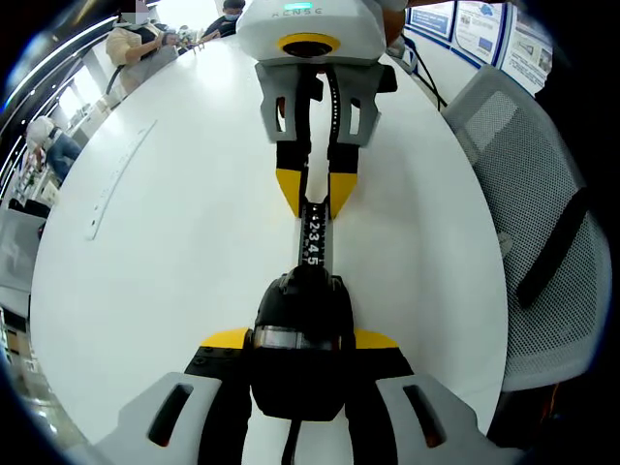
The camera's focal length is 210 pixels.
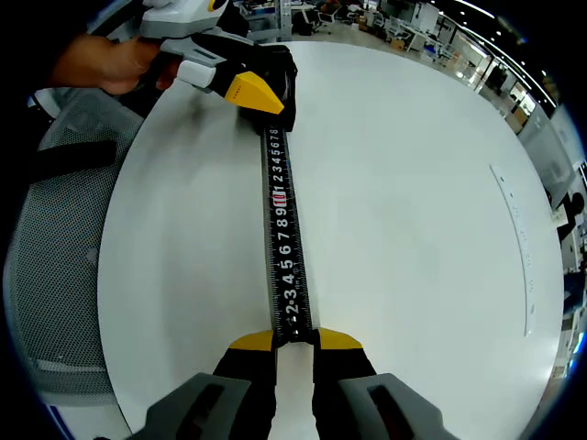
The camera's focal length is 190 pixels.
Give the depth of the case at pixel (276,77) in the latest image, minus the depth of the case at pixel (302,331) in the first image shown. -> 54 millimetres
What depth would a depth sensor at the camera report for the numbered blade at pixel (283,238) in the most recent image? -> 127 millimetres
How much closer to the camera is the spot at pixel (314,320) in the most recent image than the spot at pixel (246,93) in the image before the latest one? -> 182 millimetres
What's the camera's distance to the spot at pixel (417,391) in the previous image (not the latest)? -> 49 millimetres
